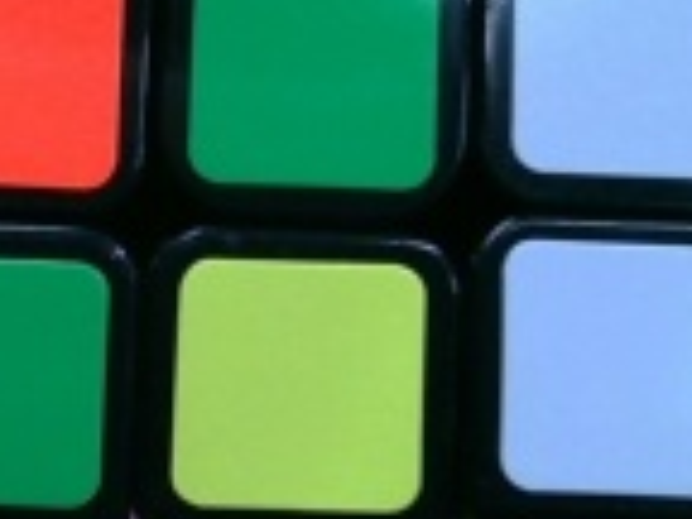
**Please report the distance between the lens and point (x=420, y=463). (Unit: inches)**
2.8 inches

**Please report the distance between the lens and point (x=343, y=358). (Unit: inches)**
2.8 inches

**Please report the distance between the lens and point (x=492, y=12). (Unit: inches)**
2.8 inches

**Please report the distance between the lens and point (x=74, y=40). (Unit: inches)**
2.6 inches

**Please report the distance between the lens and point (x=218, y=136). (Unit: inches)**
2.7 inches

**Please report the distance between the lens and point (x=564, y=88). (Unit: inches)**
2.8 inches

